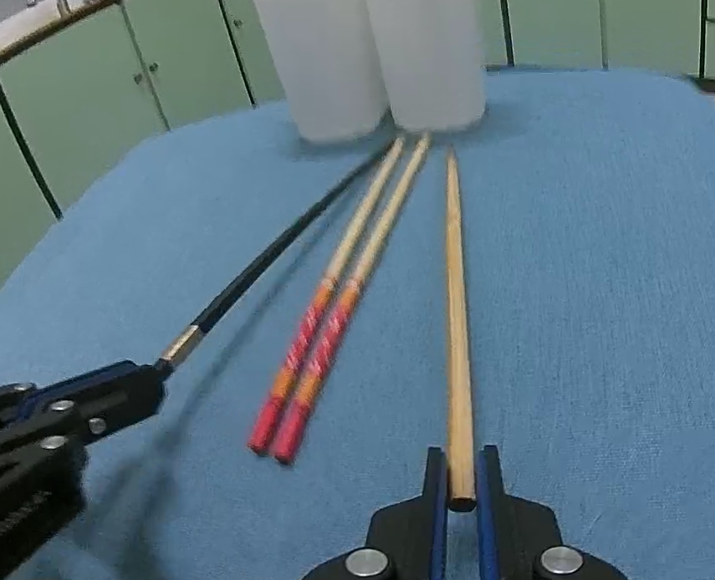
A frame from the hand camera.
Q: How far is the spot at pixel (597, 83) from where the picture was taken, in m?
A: 0.356 metres, roughly.
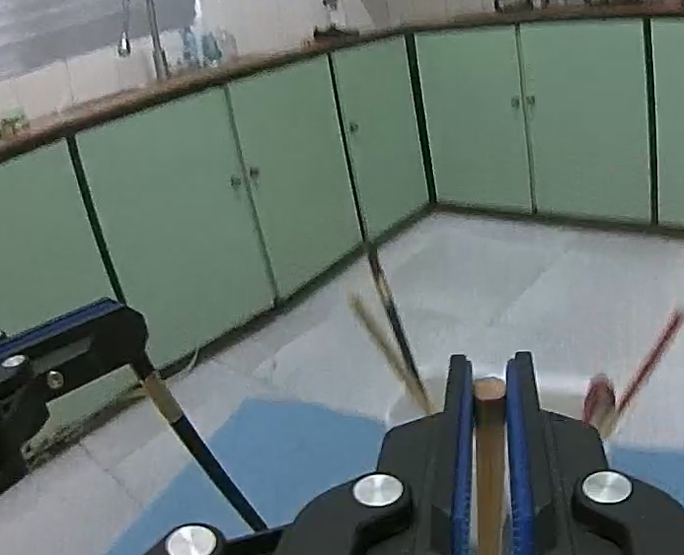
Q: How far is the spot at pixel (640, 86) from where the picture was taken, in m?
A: 1.655 metres, roughly.
